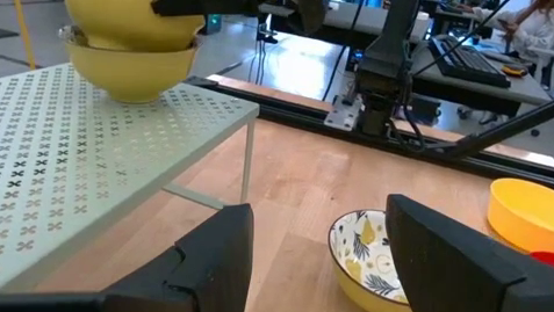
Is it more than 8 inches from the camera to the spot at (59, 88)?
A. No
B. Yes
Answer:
B.
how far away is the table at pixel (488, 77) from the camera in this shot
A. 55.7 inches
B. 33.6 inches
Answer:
B.
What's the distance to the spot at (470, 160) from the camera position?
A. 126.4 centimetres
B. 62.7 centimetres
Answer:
B.
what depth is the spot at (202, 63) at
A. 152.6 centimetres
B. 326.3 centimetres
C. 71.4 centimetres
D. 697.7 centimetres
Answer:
B.
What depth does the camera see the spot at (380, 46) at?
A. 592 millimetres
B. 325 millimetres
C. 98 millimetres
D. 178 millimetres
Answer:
A.
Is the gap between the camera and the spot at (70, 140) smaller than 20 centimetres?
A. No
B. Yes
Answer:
A.
